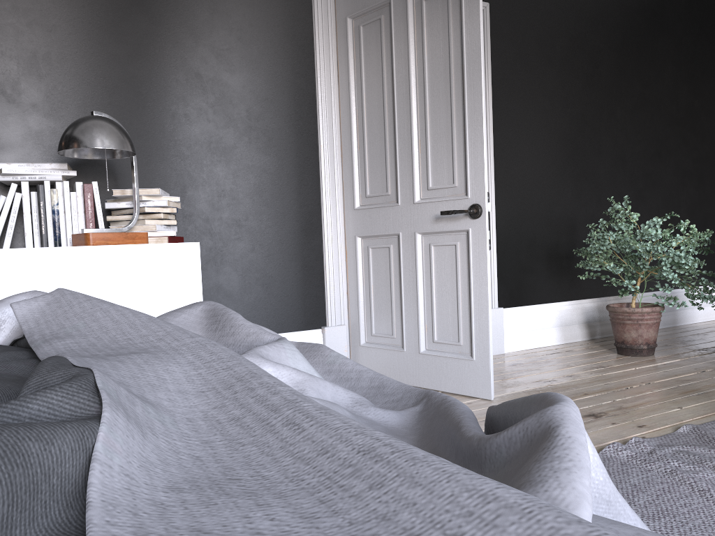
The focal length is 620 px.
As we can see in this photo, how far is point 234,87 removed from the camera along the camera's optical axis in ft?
11.7

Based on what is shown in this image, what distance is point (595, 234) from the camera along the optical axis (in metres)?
4.40

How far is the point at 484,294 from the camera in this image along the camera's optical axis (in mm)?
3200

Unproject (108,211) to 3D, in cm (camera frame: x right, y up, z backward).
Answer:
(-131, 36, -327)

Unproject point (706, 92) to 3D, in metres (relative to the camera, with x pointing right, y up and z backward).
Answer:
(3.21, 1.73, -5.70)

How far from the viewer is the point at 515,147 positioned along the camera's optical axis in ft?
15.1

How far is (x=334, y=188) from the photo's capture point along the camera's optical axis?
389 centimetres

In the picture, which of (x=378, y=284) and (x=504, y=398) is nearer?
(x=504, y=398)

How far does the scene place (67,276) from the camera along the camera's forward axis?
2585mm

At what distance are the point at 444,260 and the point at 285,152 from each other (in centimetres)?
117

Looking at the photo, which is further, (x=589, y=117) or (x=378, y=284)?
(x=589, y=117)

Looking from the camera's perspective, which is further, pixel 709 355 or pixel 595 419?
pixel 709 355

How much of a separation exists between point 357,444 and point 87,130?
2.56 metres

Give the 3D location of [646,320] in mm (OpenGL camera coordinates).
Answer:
(1944, -271, -4158)

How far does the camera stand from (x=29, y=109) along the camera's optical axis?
3076 mm

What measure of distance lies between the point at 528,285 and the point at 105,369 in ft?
14.3

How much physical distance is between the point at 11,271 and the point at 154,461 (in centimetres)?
243

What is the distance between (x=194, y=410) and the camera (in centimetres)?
58

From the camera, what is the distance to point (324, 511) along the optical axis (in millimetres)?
344

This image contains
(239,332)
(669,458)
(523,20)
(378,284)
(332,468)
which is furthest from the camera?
(523,20)

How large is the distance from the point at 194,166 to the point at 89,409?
321cm

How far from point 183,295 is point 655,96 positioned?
4533mm

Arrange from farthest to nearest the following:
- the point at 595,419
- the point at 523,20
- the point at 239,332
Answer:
the point at 523,20 → the point at 595,419 → the point at 239,332
